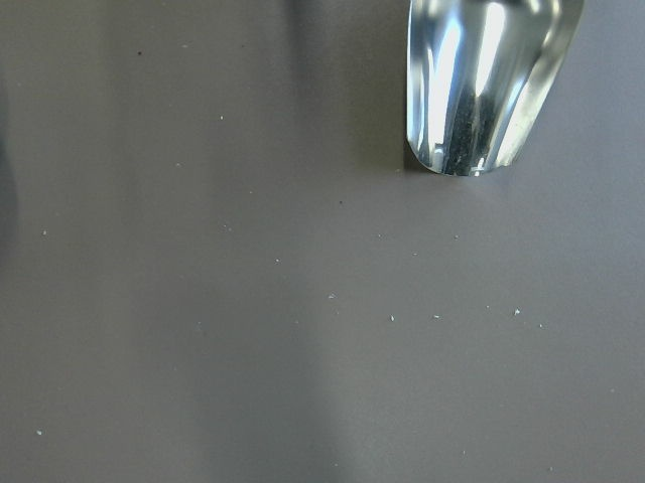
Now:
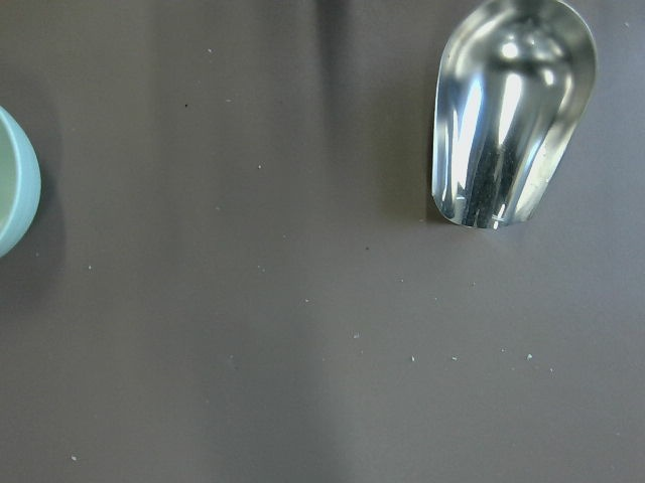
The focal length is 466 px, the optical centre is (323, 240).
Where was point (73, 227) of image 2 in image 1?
[24, 191]
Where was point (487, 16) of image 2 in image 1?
out of view
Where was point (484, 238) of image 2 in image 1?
[466, 187]
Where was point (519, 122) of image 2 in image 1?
[502, 57]
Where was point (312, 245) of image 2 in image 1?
[282, 200]
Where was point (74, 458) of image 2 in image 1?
[39, 432]
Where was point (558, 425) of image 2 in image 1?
[548, 383]
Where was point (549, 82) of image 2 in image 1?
[535, 9]
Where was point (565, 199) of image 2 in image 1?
[554, 142]
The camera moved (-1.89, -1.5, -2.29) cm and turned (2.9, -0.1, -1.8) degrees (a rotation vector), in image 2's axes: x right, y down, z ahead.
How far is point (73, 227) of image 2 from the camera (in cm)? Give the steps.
Match in image 1: (24, 191)
Lens distortion: small
With the camera's turn undone = (24, 191) rotated by (-2.9, 0.1, 1.8) degrees = (28, 205)
Shift in x = 28 − 73 = -45 px
Pixels from centre = 28 − 323 = -295 px
Depth = (focal length × move right − pixels from centre × move ahead) / shift = (466 × (-1.89) − (-295) × (-2.29)) / (-45) = (-880.74 − 675.55) / (-45) = -1556.29 / (-45) = 34.6 cm
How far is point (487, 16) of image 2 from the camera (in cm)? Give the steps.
Match in image 1: out of view, so can't triangulate
Depth ≈ 30.4 cm
